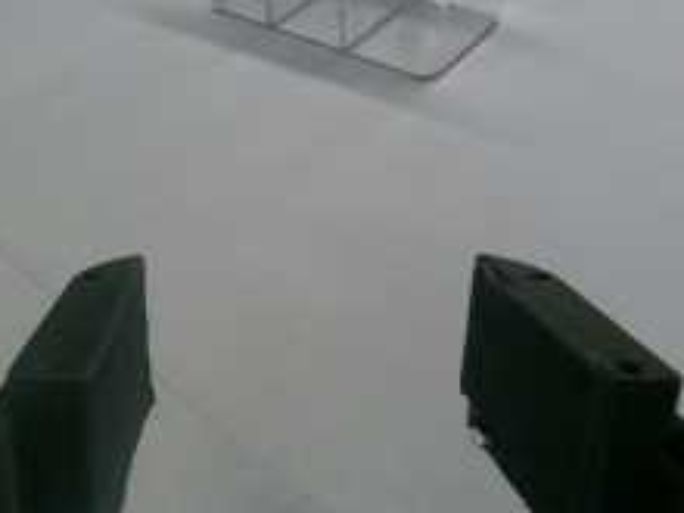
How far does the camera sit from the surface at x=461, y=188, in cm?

Roughly 23.8 cm

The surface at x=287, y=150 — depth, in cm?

Roughly 25.5 cm

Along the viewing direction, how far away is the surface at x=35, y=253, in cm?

Roughly 22.2 cm

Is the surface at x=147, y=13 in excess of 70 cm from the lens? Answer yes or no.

No

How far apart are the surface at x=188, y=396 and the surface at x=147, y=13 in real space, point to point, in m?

Roughly 0.225 m

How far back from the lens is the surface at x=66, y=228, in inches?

Roughly 9.1 in

